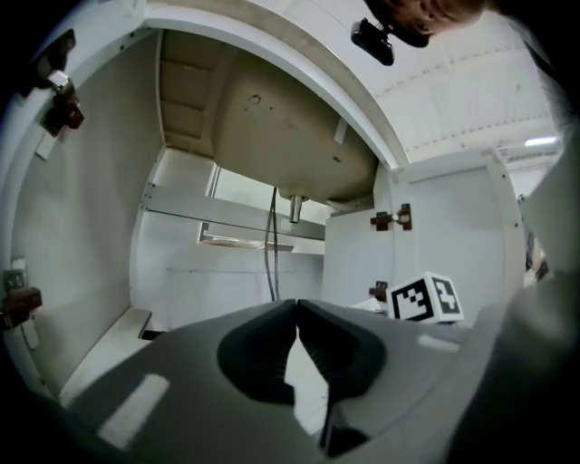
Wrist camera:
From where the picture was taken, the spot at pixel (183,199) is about 37cm away.
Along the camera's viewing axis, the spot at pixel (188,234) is 39cm out.
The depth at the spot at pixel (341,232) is 41cm.
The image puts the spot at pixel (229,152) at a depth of 28cm.
